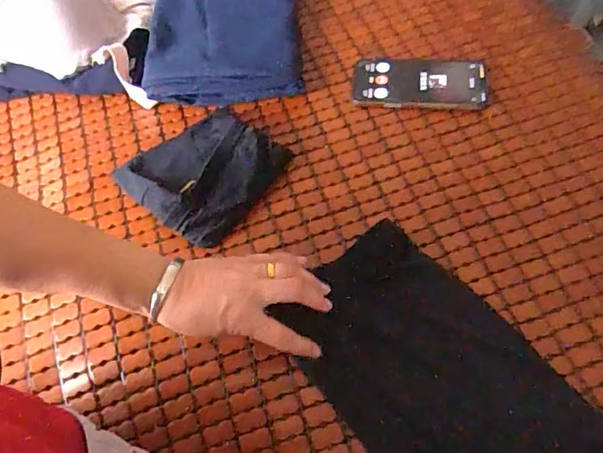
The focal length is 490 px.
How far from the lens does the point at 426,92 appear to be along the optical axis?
0.592m

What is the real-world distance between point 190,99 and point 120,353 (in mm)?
314

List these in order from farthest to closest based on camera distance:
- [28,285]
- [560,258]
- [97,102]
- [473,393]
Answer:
[97,102]
[560,258]
[473,393]
[28,285]

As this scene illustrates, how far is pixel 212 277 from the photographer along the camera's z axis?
42.2 cm

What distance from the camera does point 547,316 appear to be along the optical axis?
450 mm

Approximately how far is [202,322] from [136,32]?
0.423 meters

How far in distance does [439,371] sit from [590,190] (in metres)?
0.261

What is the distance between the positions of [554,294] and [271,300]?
0.269 metres

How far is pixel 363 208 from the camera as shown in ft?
1.736

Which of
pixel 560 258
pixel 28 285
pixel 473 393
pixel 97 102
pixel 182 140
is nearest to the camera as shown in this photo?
pixel 28 285

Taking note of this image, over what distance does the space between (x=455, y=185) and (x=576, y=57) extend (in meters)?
0.264

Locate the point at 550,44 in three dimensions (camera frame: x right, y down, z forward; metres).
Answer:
(0.325, -0.237, 0.636)

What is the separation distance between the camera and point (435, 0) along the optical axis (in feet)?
2.259

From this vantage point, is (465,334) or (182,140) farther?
(182,140)

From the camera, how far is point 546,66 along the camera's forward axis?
61.3 cm

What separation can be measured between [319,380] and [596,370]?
24.3 centimetres

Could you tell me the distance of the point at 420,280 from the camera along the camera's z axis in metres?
0.475

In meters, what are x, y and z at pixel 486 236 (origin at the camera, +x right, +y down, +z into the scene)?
(0.190, 0.010, 0.499)

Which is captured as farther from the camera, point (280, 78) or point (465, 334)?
point (280, 78)

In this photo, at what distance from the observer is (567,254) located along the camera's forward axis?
0.480 meters

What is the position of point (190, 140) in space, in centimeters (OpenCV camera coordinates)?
(-12.7, -9.8, 57.4)

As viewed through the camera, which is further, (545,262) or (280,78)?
(280,78)

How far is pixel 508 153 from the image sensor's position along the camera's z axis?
1.795ft
